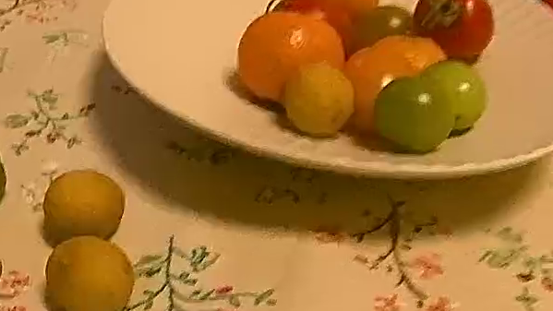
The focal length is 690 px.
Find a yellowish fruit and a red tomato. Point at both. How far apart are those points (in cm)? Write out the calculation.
Yellowish fruit: pixel (90, 278), depth ≈ 20.0 cm
Red tomato: pixel (455, 16), depth ≈ 27.4 cm
Difference in the image plane ≈ 17.7 cm
Depth difference = 27.4 - 20.0 = 7.4 cm
Total distance = √(difference in the image plane² + depth difference²) = √(17.7² + 7.4²) = 19.2 cm
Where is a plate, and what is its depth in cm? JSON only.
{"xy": [178, 20], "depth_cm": 30.3}
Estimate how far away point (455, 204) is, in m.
0.254
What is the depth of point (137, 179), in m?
0.259
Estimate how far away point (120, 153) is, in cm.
27.1
